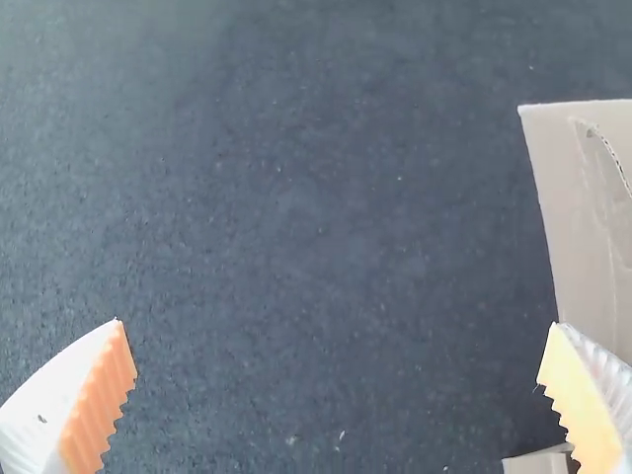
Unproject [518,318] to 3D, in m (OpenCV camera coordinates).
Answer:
(0.097, 0.039, 0.281)

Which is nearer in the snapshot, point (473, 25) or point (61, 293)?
point (61, 293)

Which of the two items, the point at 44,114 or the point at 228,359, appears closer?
the point at 228,359

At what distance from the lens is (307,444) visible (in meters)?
0.261

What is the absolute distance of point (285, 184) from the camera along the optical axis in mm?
326

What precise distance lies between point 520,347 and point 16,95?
45.1 centimetres

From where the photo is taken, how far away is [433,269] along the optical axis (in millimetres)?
297

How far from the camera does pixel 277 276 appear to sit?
0.301 m

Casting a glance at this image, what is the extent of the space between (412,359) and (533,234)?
0.337 ft

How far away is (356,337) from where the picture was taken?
0.284 meters

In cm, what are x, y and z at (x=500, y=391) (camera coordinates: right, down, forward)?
(8.3, 7.5, 26.5)

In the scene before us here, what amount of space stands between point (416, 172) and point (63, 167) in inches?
9.83

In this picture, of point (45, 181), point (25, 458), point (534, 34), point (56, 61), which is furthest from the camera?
point (56, 61)

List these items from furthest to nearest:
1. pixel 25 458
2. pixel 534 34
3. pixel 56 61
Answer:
pixel 56 61, pixel 534 34, pixel 25 458

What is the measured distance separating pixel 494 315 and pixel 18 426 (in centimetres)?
24.7

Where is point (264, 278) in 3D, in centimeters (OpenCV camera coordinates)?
(-4.2, 1.8, 30.1)

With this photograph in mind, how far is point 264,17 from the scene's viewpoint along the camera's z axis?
0.393 metres

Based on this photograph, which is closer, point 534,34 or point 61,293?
point 61,293

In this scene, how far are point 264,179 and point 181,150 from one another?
2.55 inches

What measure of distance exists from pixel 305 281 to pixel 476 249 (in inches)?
3.82

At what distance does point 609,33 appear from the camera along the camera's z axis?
0.371 m

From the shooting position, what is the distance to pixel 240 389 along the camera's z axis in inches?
10.84

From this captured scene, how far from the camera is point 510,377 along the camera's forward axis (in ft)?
0.879
